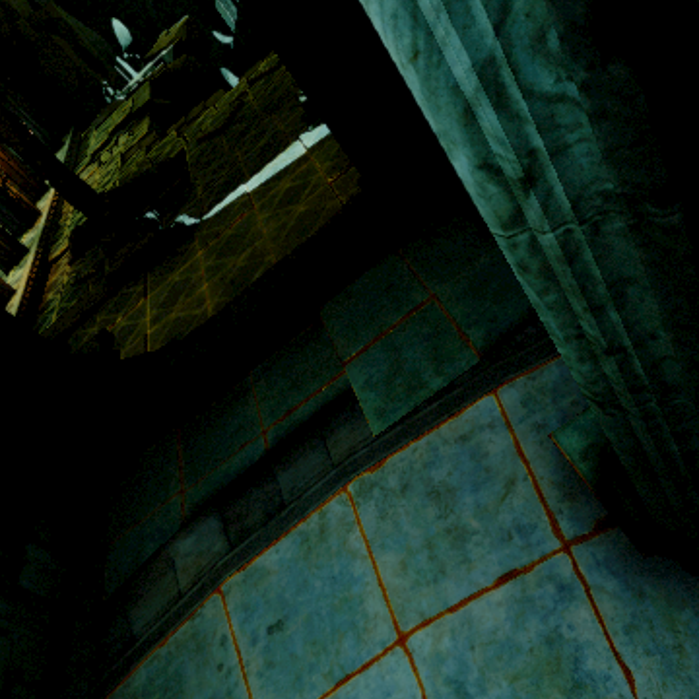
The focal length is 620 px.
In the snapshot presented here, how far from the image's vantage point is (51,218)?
21069 millimetres

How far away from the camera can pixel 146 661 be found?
3723 mm

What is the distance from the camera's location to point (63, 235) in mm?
19853

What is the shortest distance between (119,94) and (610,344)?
34268mm

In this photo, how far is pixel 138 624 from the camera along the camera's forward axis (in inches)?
157

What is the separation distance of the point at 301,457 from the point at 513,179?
3176 mm

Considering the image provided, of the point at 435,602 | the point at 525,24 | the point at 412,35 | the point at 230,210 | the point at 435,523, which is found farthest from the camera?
the point at 230,210

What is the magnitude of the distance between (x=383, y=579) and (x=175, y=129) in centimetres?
1939

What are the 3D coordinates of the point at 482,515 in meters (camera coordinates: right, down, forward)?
(0.67, 0.83, 3.00)

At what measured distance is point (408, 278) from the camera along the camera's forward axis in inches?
181

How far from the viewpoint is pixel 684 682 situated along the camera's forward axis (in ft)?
6.78

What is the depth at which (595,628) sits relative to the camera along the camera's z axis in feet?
7.73

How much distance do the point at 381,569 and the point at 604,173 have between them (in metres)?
2.53

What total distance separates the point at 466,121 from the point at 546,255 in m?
0.33

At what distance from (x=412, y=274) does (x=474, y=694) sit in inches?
115

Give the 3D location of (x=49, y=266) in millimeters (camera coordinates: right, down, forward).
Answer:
(-8651, -2285, 18690)

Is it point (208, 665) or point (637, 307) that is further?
point (208, 665)

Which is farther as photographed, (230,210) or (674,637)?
(230,210)

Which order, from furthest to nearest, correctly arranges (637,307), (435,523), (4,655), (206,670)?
(4,655), (206,670), (435,523), (637,307)

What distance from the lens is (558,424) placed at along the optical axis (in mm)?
3093

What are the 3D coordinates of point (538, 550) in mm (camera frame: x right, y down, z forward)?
(864, 918, 2711)

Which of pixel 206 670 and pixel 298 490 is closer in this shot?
pixel 206 670

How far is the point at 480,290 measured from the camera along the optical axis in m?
4.03
